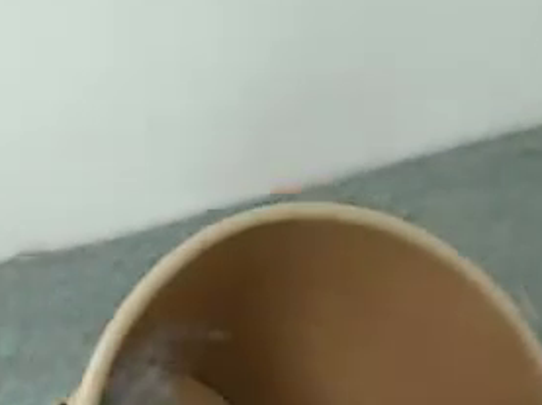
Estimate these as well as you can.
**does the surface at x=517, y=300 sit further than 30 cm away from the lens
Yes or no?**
Yes

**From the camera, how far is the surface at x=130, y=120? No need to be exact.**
46 cm

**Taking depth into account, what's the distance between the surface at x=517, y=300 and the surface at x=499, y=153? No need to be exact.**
10 cm

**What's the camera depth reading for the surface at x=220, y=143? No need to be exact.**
48 cm

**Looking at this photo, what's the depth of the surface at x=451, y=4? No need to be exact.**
45 cm

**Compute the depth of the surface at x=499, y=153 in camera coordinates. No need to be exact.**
49 cm

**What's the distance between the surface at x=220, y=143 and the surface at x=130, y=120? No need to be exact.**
5 cm

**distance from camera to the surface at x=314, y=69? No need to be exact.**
46 cm

